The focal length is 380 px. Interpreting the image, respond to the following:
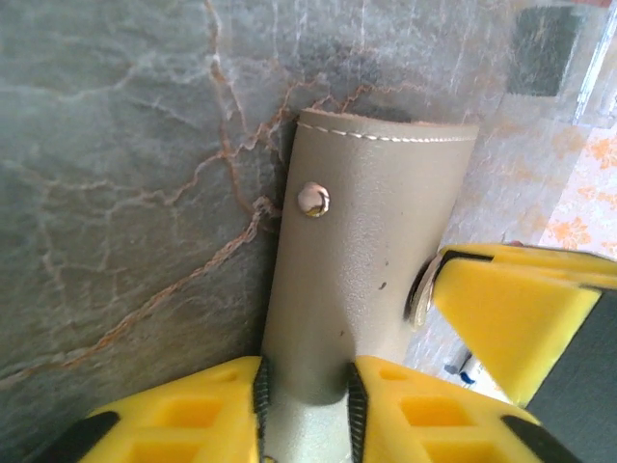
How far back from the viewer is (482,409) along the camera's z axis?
65 mm

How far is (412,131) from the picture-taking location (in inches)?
2.84

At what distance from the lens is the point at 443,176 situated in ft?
0.288

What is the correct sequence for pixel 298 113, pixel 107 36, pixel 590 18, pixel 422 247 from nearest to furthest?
pixel 107 36
pixel 298 113
pixel 422 247
pixel 590 18

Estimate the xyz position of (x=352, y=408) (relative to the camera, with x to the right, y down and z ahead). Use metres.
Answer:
(0.011, 0.041, 0.088)

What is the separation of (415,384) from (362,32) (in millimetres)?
73

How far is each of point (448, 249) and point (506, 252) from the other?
2.1 cm

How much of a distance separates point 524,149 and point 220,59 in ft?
0.824

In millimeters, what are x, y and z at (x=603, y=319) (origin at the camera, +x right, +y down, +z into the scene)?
(72, 21, 90)

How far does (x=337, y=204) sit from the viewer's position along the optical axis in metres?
0.072

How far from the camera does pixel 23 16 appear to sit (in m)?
0.039

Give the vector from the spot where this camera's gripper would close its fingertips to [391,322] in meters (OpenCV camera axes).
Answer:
(0.022, -0.011, 0.006)

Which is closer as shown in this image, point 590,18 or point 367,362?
point 367,362

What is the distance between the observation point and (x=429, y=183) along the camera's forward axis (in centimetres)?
8.3

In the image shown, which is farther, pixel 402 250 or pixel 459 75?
pixel 459 75

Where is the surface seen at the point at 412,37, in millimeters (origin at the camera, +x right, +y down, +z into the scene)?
(27, -50, 95)

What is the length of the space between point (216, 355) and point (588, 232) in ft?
2.302

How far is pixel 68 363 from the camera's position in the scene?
5.8 centimetres

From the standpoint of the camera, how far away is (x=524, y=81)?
0.189 meters

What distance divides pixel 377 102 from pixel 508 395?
8.3 centimetres

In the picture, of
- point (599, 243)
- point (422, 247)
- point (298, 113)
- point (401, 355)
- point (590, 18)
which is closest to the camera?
point (298, 113)

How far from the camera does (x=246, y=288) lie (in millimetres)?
84

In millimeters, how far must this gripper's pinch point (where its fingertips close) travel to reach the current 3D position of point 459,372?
415

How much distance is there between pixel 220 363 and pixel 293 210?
0.131 ft

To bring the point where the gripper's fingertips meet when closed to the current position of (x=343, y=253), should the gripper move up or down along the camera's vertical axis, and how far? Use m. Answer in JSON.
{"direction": "up", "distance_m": 0.031}

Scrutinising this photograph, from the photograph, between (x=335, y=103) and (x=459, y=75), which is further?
(x=459, y=75)

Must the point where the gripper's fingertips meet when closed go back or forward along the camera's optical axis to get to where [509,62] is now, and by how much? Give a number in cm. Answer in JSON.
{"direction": "forward", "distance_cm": 6.6}
